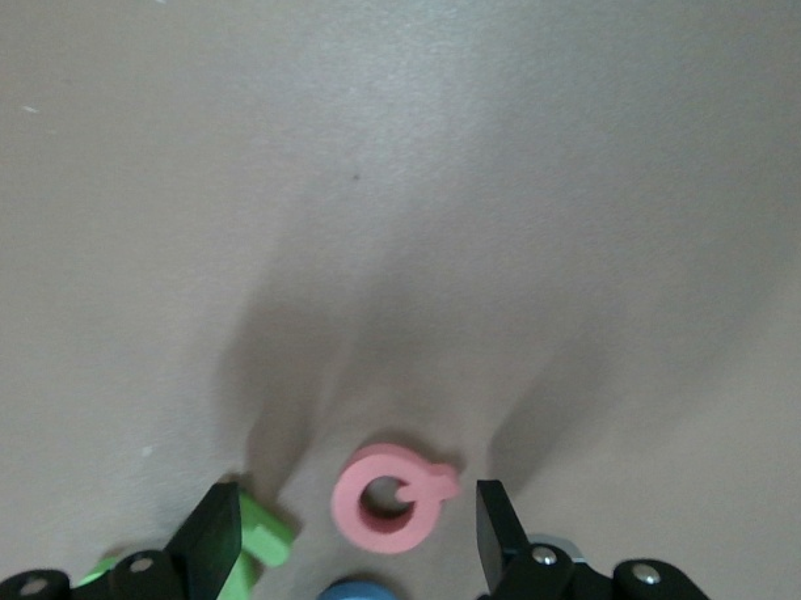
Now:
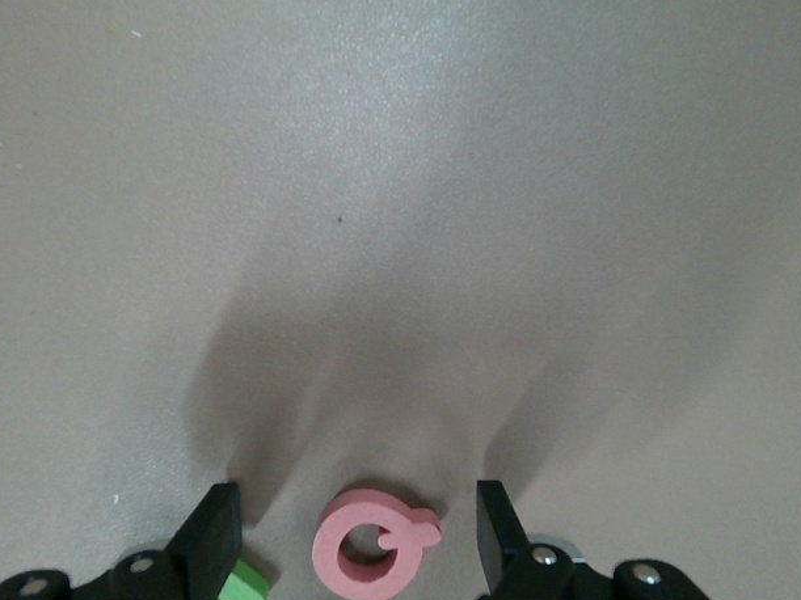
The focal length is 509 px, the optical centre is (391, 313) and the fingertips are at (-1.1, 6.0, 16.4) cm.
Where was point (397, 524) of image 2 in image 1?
[416, 477]
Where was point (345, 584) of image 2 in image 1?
[365, 536]
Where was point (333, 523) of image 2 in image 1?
[353, 475]
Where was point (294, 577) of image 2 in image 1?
[316, 528]
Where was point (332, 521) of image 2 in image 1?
[353, 474]
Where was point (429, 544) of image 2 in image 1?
[448, 497]
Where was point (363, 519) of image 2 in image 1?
[383, 471]
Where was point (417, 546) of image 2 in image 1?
[436, 499]
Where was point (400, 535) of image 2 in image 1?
[419, 487]
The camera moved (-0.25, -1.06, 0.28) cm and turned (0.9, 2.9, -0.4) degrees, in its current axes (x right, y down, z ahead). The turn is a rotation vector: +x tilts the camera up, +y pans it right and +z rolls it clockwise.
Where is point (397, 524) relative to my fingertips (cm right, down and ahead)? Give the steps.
Same point in image 1: (416, 477)
Lens distortion: small
With the camera's turn undone = (416, 477) rotated by (-0.9, -2.9, 0.4) degrees = (389, 486)
Parallax in y = 486 - 524 = -38 px
Pixels from centre = 486 - 313 = 173 px
Depth = (focal length * move down - pixels from centre * move ahead) / parallax = (509 * (-1.06) - 173 * 0.28) / (-38) = (-539.54 - 48.44) / (-38) = -587.98 / (-38) = 15.5 cm
Right of the camera = (x - centre x) * depth / focal length = (397 - 391) * 15.5 / 509 = 0.2 cm
Down from the camera = (y - centre y) * depth / focal length = (524 - 313) * 15.5 / 509 = 6.4 cm
Offset = (right, down, depth) - fingertips = (0.2, 6.4, 15.5) - (-1.1, 6.0, 16.4) = (1.3, 0.4, -0.9) cm
Between the fingers? yes
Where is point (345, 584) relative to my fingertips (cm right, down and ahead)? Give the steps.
Same point in image 1: (365, 536)
Lens distortion: small
With the camera's turn undone = (365, 536) rotated by (-0.9, -2.9, 0.4) degrees = (337, 546)
Parallax in y = 546 - 584 = -38 px
Pixels from centre = 546 - 313 = 233 px
Depth = (focal length * move down - pixels from centre * move ahead) / parallax = (509 * (-1.06) - 233 * 0.28) / (-38) = (-539.54 - 65.24) / (-38) = -604.78 / (-38) = 15.9 cm
Right of the camera = (x - centre x) * depth / focal length = (345 - 391) * 15.9 / 509 = -1.4 cm
Down from the camera = (y - centre y) * depth / focal length = (584 - 313) * 15.9 / 509 = 8.5 cm
Offset = (right, down, depth) - fingertips = (-1.4, 8.5, 15.9) - (-1.1, 6.0, 16.4) = (-0.3, 2.5, -0.5) cm
Between the fingers? no
